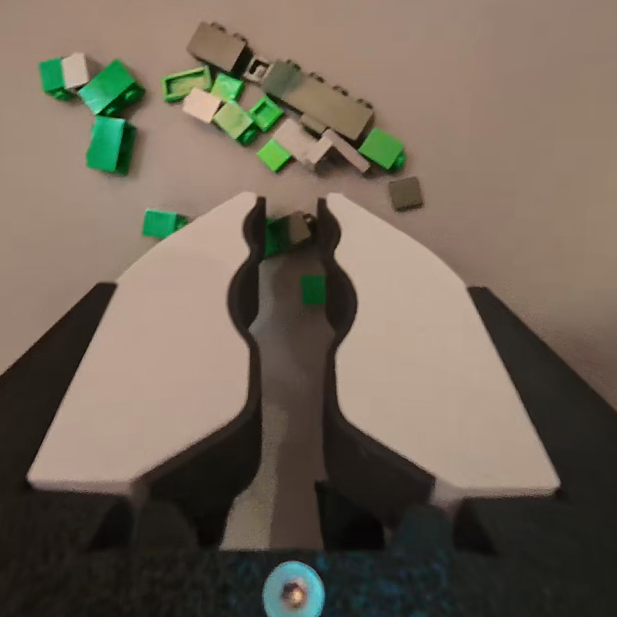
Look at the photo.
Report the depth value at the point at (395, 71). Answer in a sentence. From where the picture was taken, the point at (395, 71) is about 14.0 centimeters away.
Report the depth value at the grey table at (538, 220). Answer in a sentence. From where the picture was taken, the grey table at (538, 220) is about 13.8 centimeters away.
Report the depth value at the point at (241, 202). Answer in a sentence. From where the picture was taken, the point at (241, 202) is about 11.8 centimeters away.
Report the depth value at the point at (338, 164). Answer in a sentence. From where the picture was taken, the point at (338, 164) is about 14.5 centimeters away.
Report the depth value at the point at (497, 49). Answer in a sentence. From where the picture was taken, the point at (497, 49) is about 13.6 centimeters away.
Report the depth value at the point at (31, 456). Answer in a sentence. From where the picture was taken, the point at (31, 456) is about 6.8 centimeters away.
